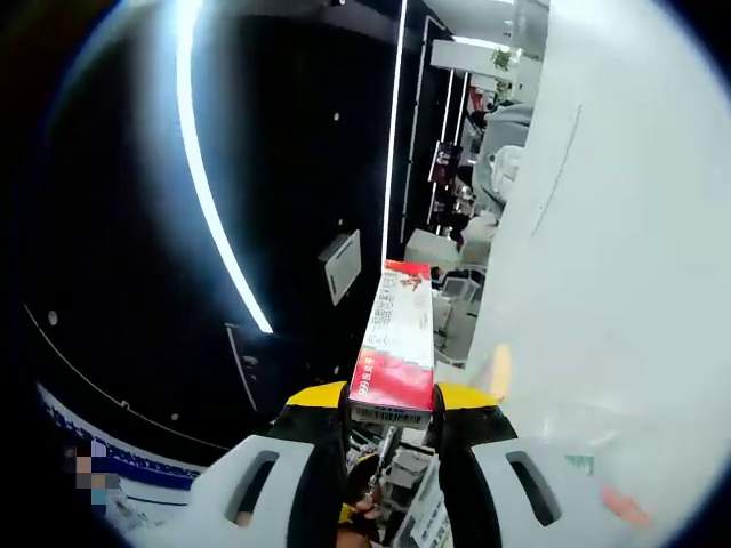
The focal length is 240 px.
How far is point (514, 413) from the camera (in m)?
0.25
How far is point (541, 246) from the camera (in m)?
0.38
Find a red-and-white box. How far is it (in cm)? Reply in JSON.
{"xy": [392, 387], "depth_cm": 10.7}
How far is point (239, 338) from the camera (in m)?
0.76
